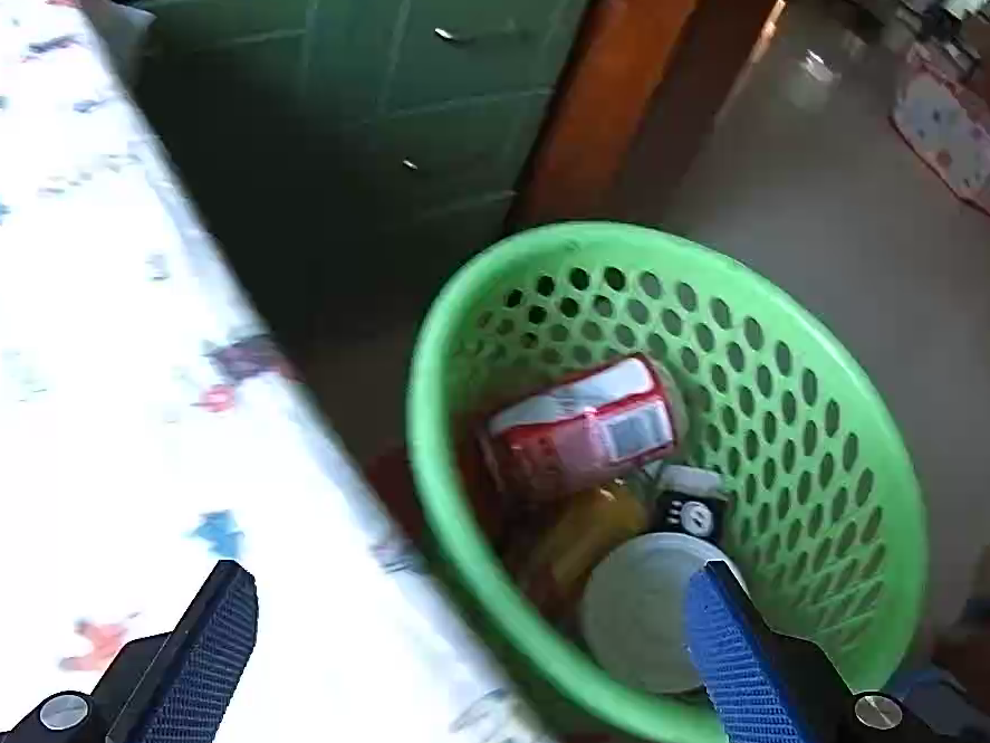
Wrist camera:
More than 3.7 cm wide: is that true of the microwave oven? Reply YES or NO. The camera can't see the microwave oven from here.
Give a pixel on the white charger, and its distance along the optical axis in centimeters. I can't tell, because I don't see any white charger.
